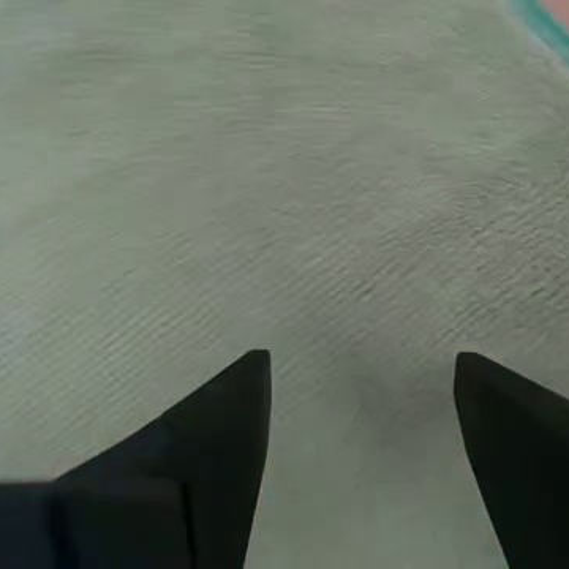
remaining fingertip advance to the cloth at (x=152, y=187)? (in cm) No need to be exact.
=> approx. 3 centimetres
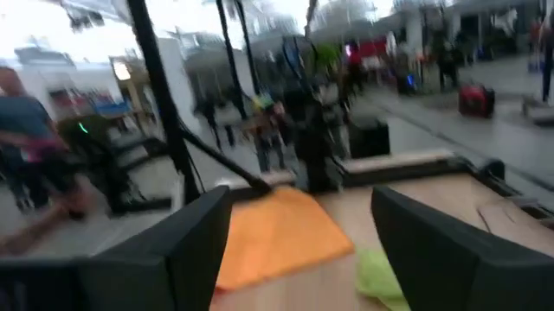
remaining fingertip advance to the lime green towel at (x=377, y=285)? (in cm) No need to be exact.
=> approx. 19 centimetres
